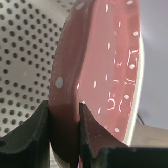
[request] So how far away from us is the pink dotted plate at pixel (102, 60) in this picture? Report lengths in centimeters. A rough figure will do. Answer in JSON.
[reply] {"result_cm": 19}
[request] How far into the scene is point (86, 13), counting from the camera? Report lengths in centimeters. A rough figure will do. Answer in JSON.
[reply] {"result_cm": 12}
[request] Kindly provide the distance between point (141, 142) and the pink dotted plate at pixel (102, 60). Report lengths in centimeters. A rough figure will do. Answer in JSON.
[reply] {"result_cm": 38}
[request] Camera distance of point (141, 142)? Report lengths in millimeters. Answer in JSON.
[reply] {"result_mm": 509}
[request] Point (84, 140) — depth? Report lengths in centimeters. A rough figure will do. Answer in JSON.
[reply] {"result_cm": 8}
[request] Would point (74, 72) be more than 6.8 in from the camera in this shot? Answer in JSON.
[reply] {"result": false}
